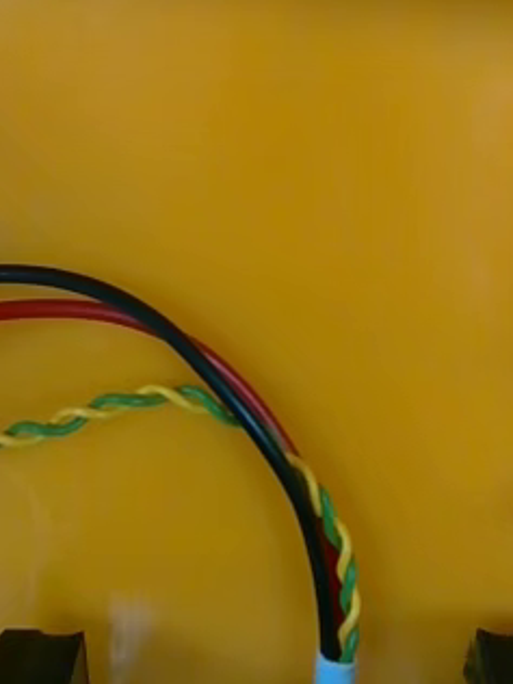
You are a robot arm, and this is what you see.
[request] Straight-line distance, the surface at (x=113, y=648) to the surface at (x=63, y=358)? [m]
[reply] Roughly 0.038 m in a straight line.
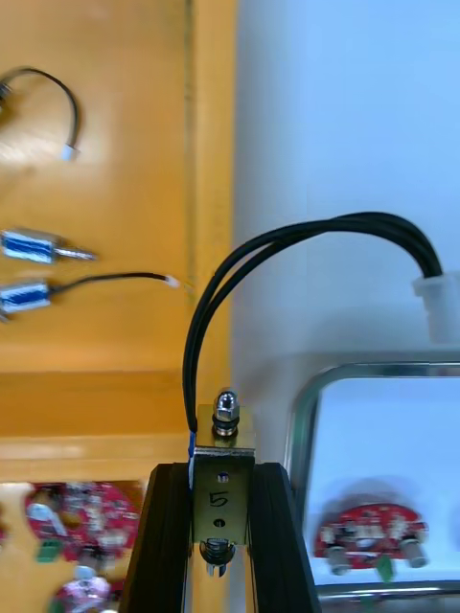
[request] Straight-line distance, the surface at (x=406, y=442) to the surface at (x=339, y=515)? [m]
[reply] Roughly 0.079 m in a straight line.
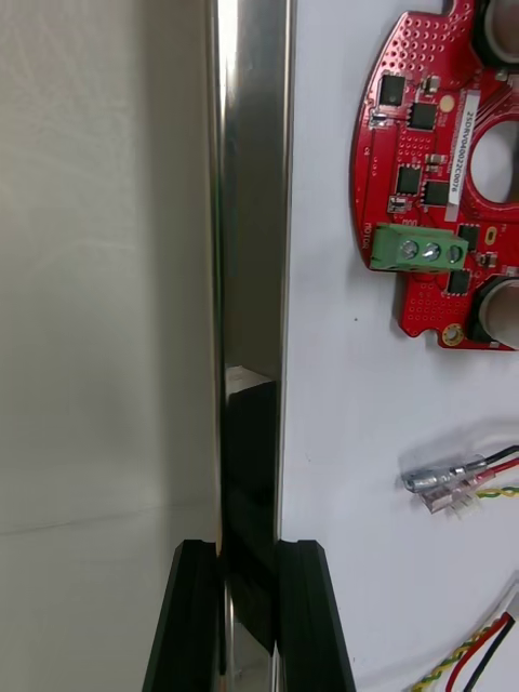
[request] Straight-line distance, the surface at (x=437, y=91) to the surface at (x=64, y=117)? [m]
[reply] Roughly 0.090 m in a straight line.
